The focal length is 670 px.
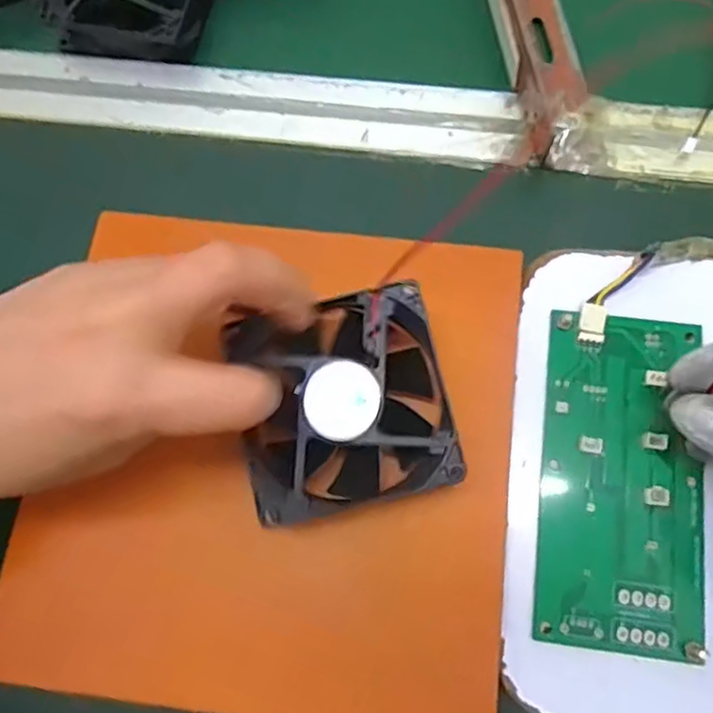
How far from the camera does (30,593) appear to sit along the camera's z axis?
0.942ft

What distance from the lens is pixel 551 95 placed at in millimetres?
336

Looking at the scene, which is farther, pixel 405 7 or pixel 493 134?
pixel 405 7

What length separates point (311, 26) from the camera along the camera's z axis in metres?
0.432

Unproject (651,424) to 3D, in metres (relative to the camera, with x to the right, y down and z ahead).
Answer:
(0.125, 0.028, 0.282)

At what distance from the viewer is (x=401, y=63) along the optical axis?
47.3 cm

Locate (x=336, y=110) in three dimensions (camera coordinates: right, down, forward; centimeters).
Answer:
(-1.1, -13.2, 35.2)

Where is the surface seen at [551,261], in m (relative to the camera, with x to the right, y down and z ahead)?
(0.090, -0.044, 0.305)

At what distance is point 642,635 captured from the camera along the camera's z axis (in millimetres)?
265

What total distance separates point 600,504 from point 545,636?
0.183ft

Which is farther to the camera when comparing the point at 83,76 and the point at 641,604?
the point at 83,76

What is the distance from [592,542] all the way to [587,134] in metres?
0.198

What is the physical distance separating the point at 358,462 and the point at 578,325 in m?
0.112

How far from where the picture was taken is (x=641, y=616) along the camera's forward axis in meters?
0.266

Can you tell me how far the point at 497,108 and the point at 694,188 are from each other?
4.26 inches

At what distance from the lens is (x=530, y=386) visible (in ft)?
0.960

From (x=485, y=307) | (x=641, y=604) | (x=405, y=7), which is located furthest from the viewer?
(x=405, y=7)

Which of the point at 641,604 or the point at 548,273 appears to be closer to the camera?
the point at 641,604

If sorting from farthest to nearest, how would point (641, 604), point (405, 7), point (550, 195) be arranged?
1. point (405, 7)
2. point (550, 195)
3. point (641, 604)

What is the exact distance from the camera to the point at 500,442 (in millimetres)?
287

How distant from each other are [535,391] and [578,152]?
13.0cm

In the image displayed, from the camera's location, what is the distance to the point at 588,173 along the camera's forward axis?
13.07 inches

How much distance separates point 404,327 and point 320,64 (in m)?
0.272
